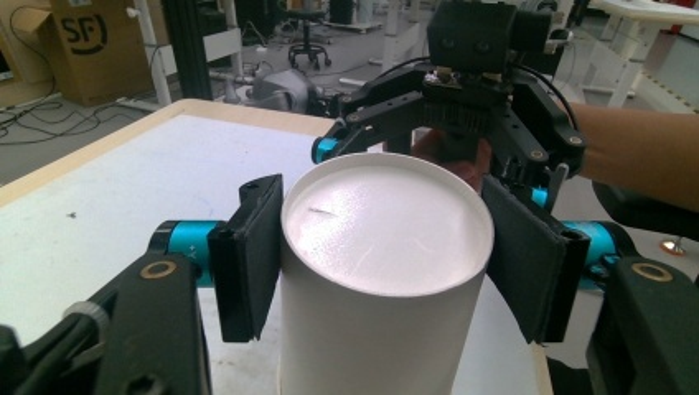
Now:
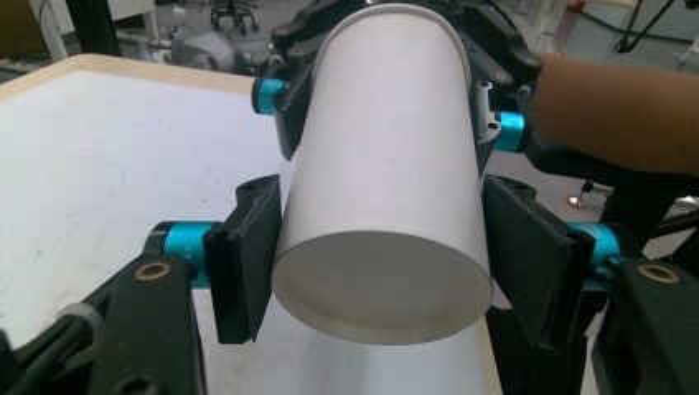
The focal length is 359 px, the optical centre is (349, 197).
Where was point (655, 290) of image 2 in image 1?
on the gripper
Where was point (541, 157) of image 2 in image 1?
[619, 208]
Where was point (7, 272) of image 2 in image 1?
hidden
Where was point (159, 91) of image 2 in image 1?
[243, 133]
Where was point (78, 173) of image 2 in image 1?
[176, 208]
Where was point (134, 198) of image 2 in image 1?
hidden
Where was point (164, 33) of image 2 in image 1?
[247, 71]
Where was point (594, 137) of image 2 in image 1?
[681, 191]
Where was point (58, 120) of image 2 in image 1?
[163, 160]
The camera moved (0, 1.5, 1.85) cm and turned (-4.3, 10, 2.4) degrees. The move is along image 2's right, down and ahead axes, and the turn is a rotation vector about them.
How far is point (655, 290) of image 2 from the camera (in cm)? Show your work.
Match in image 1: it moves with the camera, so can't triangulate
Depth by eye ≈ 6.2 cm
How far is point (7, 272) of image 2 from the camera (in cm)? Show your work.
Match in image 1: hidden, so can't triangulate
Depth by eye ≈ 23.2 cm
